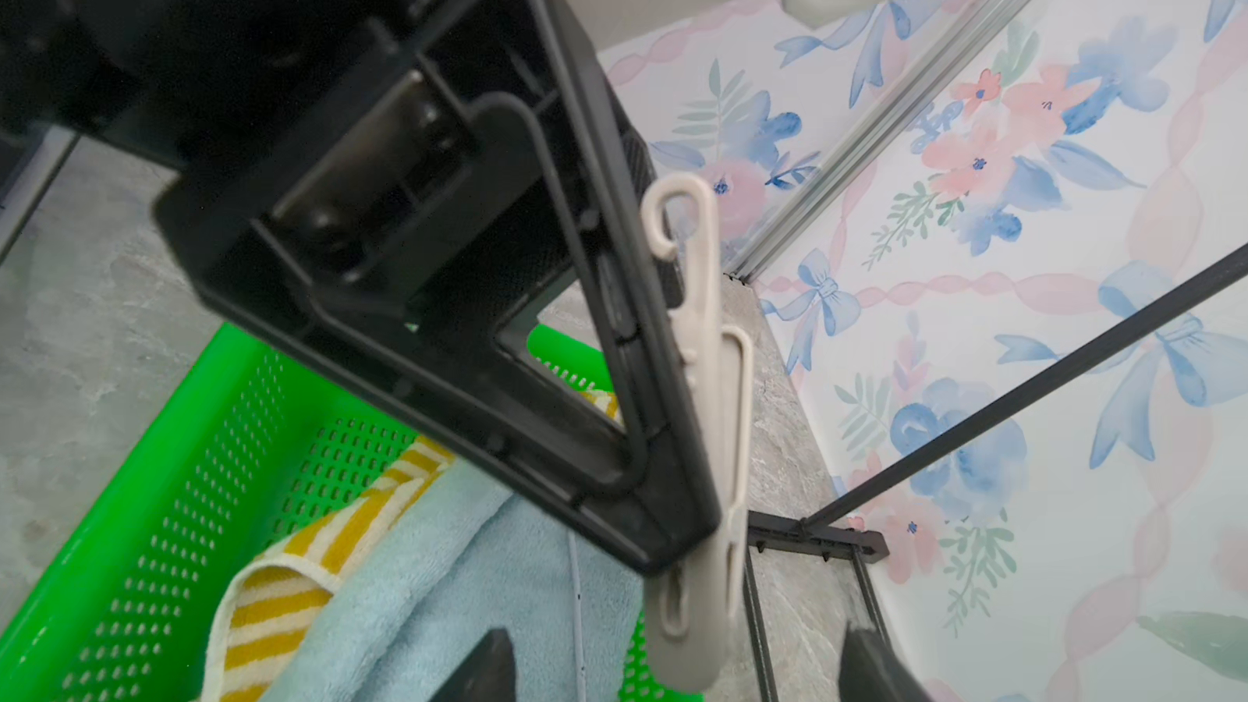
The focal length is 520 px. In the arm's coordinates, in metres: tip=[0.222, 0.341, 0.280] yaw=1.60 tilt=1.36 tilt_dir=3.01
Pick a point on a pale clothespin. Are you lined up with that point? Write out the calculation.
Pale clothespin: at (721, 451)
Spot straight below the gripper: (694, 659)
Gap right in the picture ≈ -0.019 m (as if seen from straight overhead; perspective puts the point's pixel right of the landing spot)
Gap up in the picture ≈ 0.017 m
Picture right, in the arm's axes = (cos(yaw), sin(yaw)) = (cos(1.60), sin(1.60)) = (-0.029, 1.000)
Picture up, in the arm's axes = (-sin(yaw), cos(yaw)) = (-1.000, -0.029)
Move = gap right × picture right + gap up × picture up = -0.019 × (-0.029, 1.000) + 0.017 × (-1.000, -0.029) = (-0.016, -0.019) m
Goal = tip + move = (0.222, 0.341) + (-0.016, -0.019) = (0.206, 0.322) m
Distance to move = √((-0.016)² + (-0.019)²) = 0.025 m
Lined up (within 0.02 m)? 0.025 ≥ 0.02, so no
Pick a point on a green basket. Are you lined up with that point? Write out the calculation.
Green basket: at (179, 474)
Spot straight below the gripper: (694, 659)
Gap right in the picture ≈ -0.118 m
Gap up in the picture ≈ 0.083 m
Picture right, in the arm's axes = (cos(yaw), sin(yaw)) = (cos(1.60), sin(1.60)) = (-0.029, 1.000)
Picture up, in the arm's axes = (-sin(yaw), cos(yaw)) = (-1.000, -0.029)
Move = gap right × picture right + gap up × picture up = -0.118 × (-0.029, 1.000) + 0.083 × (-1.000, -0.029) = (-0.080, -0.120) m
Goal = tip + move = (0.222, 0.341) + (-0.080, -0.120) = (0.142, 0.221) m
Distance to move = √((-0.080)² + (-0.120)²) = 0.144 m
Lined up (within 0.02 m)? 0.144 ≥ 0.02, so no
